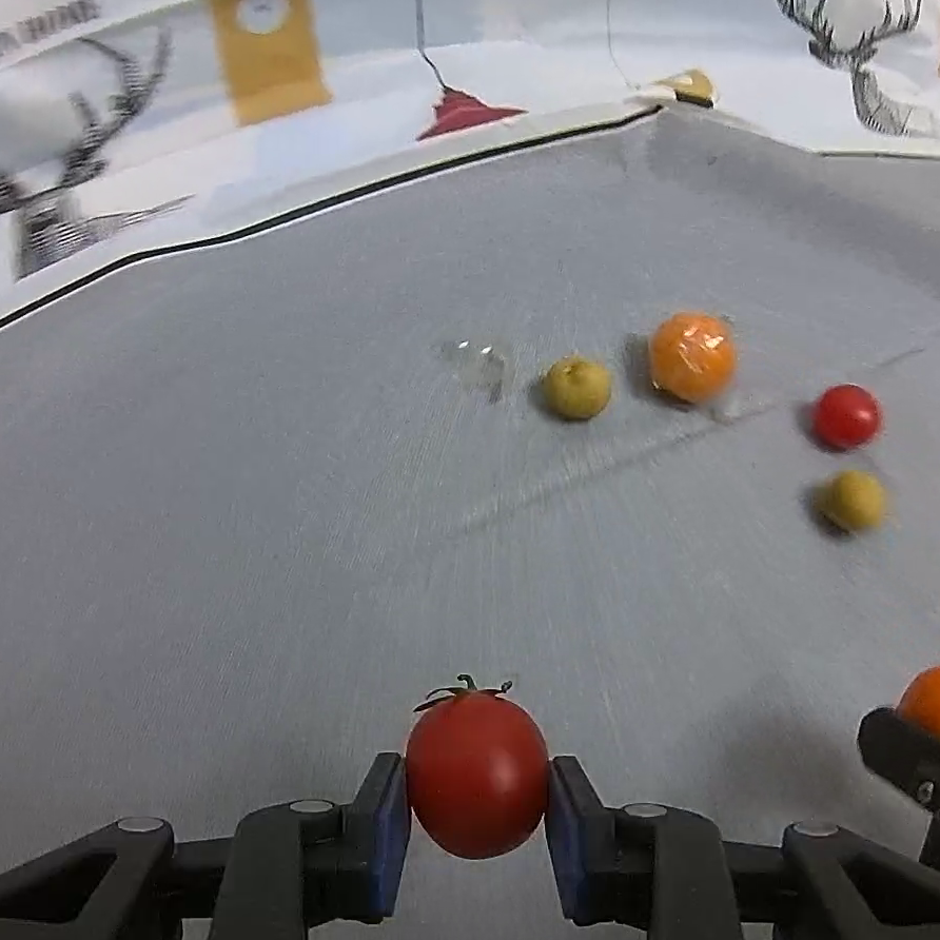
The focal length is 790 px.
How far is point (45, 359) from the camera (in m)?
0.316
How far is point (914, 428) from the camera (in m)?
0.329
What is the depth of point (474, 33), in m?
0.419
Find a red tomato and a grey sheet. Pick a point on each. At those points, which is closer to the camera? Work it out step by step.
Red tomato: pixel (477, 762), depth ≈ 13.4 cm
Grey sheet: pixel (167, 548), depth ≈ 27.5 cm
Comparison: 13.4 < 27.5
Closer: red tomato
